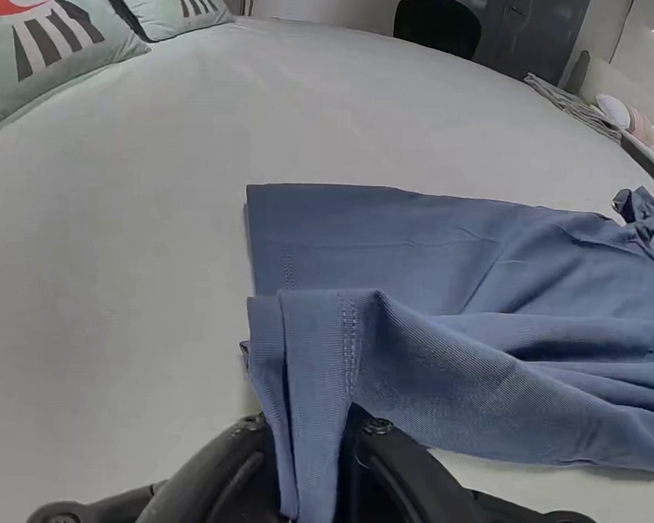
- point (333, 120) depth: 304 millimetres
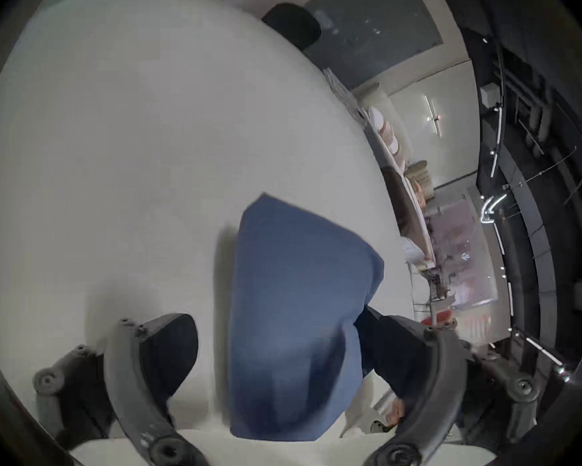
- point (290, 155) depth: 236 millimetres
